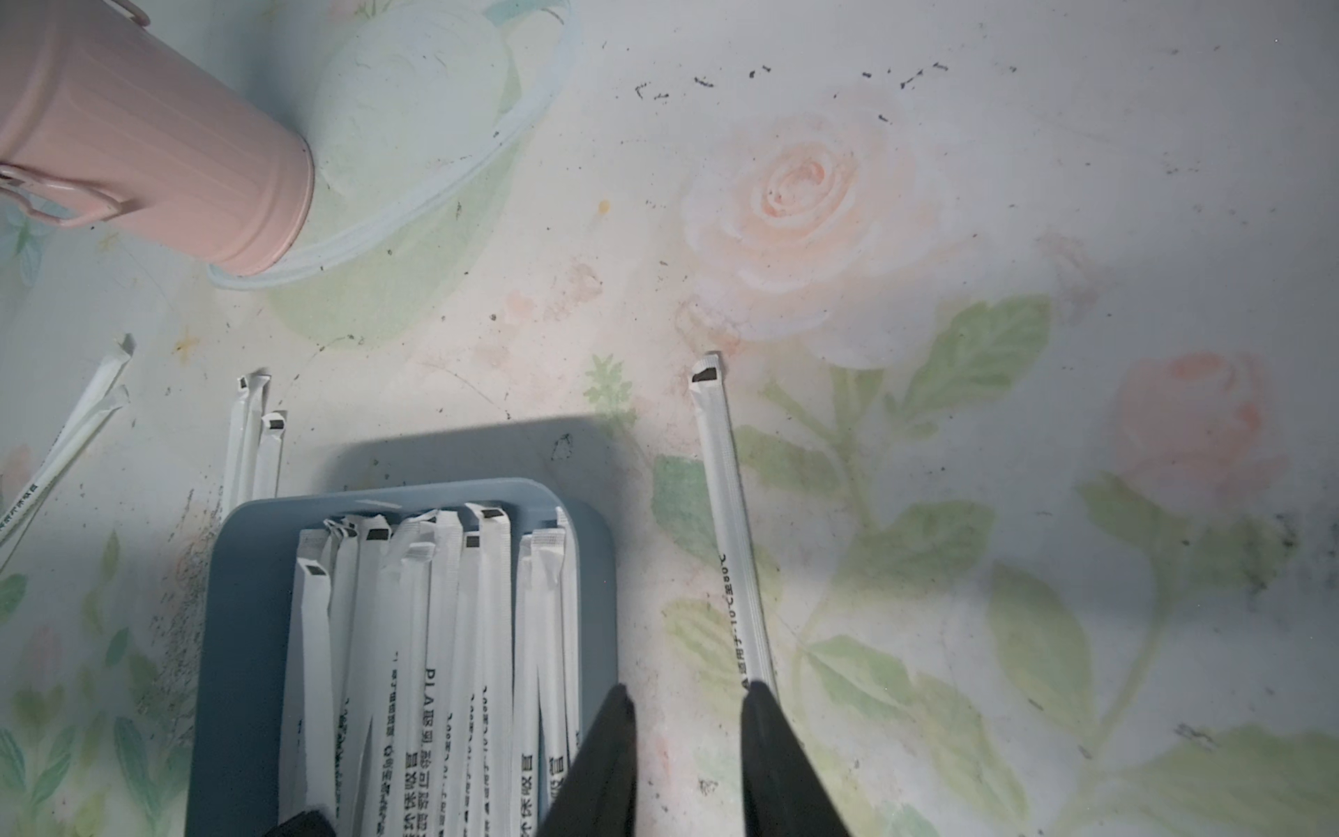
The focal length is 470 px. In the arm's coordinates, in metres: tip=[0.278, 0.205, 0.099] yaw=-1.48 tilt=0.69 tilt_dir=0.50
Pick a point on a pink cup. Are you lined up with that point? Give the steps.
Pink cup: at (132, 141)
Where the gripper would land if lowered straight down: (752, 615)
Error right in the image ≈ -0.271 m
Error up in the image ≈ 0.191 m
Image right, in the arm's axes = (cos(yaw), sin(yaw)) = (cos(-1.48), sin(-1.48)) = (0.091, -0.996)
Image up, in the arm's axes = (-sin(yaw), cos(yaw)) = (0.996, 0.091)
Move = error right · image right + error up · image up = -0.271 · (0.091, -0.996) + 0.191 · (0.996, 0.091) = (0.166, 0.287) m
Goal = tip + move = (0.278, 0.205) + (0.166, 0.287) = (0.444, 0.492) m
Distance to move = √(0.166² + 0.287²) = 0.332 m
Lined up (within 0.02 m)? 0.332 ≥ 0.02, so no
